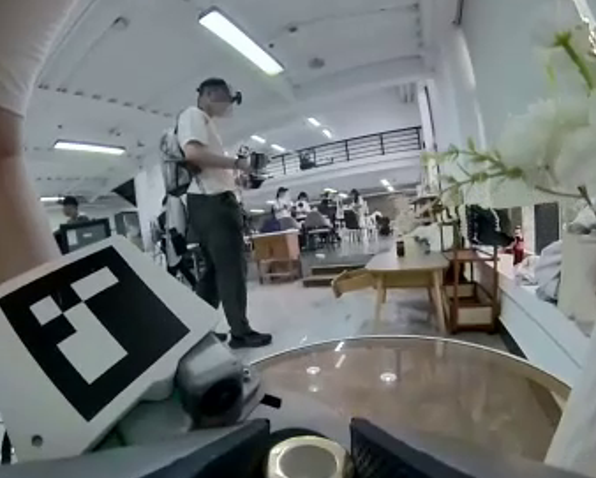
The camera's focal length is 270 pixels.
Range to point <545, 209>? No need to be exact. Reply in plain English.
About 4 feet.

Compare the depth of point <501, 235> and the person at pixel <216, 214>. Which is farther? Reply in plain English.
The more distant is the person at pixel <216, 214>.

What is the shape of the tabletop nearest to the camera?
Round, with a curved edge

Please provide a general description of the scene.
The photo shows a large, bright indoor space with a white ceiling, fluorescent lights and a railed upper level. A person wearing a light shirt, dark trousers and a backpack stands holding a device, while other people are visible in the background. Wooden furniture stands to the right, and pale flowers appear near the right edge.

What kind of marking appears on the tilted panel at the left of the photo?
A black square containing a blocky white pattern

